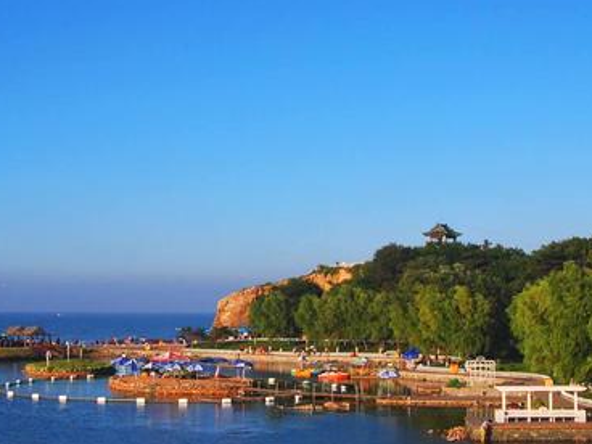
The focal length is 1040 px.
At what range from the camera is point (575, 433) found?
6327 cm

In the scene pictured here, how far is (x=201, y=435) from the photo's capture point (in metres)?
67.9

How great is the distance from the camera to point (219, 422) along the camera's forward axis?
74.5 metres

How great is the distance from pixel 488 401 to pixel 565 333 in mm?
11054

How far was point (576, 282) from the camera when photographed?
75121 millimetres

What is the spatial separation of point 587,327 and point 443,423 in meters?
12.0

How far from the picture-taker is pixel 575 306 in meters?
71.7

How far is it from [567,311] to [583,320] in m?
1.29

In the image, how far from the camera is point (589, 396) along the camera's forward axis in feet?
250

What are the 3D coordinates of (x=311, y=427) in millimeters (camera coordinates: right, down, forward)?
(1033, 14158, 72009)

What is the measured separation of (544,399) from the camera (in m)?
73.6

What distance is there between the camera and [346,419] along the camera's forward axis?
76.3 metres

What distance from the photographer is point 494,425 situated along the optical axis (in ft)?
213

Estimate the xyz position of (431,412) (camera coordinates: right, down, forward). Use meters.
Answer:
(10.23, 14.39, 79.27)

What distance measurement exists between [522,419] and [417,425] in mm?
8132

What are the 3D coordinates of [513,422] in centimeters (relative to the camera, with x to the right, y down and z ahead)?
(1360, 1252, 6591)
